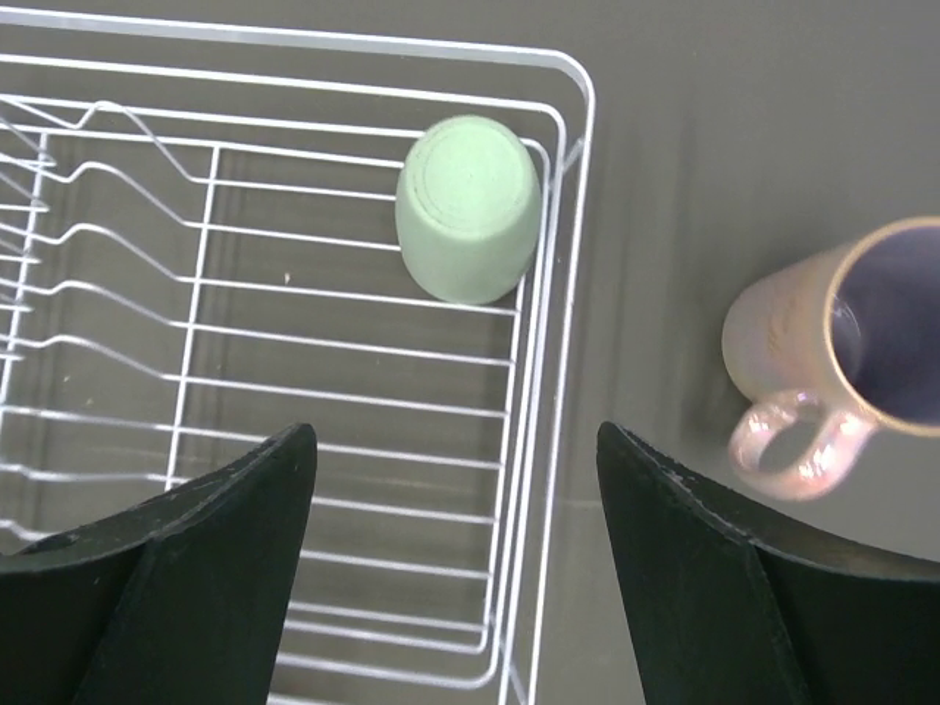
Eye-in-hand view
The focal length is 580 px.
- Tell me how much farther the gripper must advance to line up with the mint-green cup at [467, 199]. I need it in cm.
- I'd say 11.5 cm.
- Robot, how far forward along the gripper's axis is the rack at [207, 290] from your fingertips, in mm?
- 180 mm ahead.
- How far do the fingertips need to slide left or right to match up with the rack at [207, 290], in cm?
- Best guess: 15.8 cm left.
